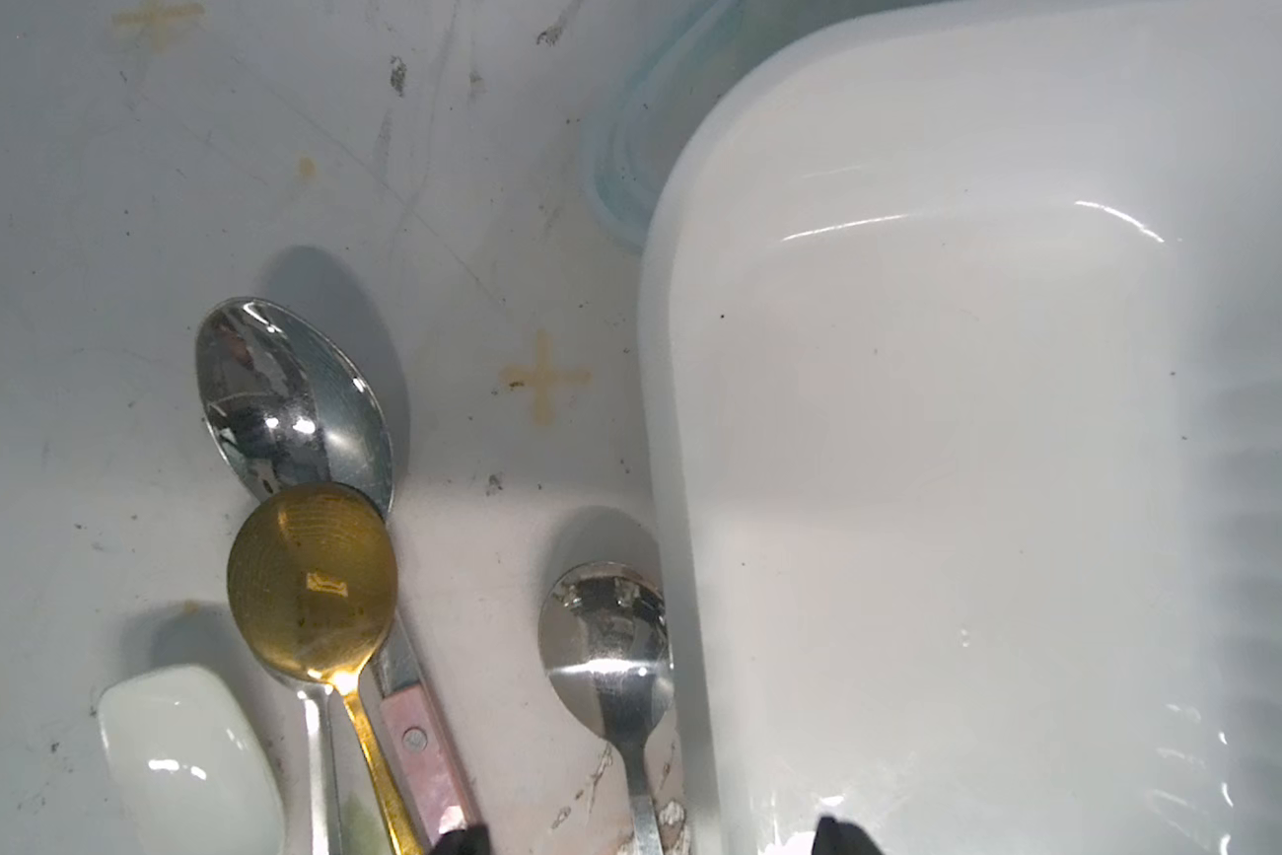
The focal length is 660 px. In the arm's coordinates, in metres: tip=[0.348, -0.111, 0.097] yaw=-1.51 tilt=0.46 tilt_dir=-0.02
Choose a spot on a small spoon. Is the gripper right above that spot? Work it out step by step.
Small spoon: pixel (613, 637)
Spot straight below the gripper: (645, 665)
Error right in the image ≈ -0.008 m
Error up in the image ≈ 0.007 m
Image right, in the arm's axes = (cos(yaw), sin(yaw)) = (cos(-1.51), sin(-1.51)) = (0.061, -0.998)
Image up, in the arm's axes = (-sin(yaw), cos(yaw)) = (0.998, 0.061)
Move = error right · image right + error up · image up = -0.008 · (0.061, -0.998) + 0.007 · (0.998, 0.061) = (0.006, 0.008) m
Goal = tip + move = (0.348, -0.111) + (0.006, 0.008) = (0.354, -0.103) m
Distance to move = √(0.006² + 0.008²) = 0.010 m
Lined up (within 0.02 m)? 0.010 < 0.02, so yes
